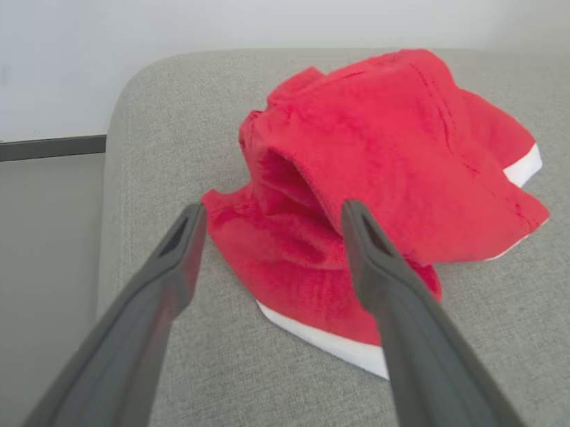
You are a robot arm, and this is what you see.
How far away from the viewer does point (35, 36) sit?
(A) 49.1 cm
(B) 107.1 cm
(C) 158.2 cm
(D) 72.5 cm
A
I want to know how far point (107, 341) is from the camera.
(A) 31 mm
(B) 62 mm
B
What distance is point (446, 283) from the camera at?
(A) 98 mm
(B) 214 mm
B
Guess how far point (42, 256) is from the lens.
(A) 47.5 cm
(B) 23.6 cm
A
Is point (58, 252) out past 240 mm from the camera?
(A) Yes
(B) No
A
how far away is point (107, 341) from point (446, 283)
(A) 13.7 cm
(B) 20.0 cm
B
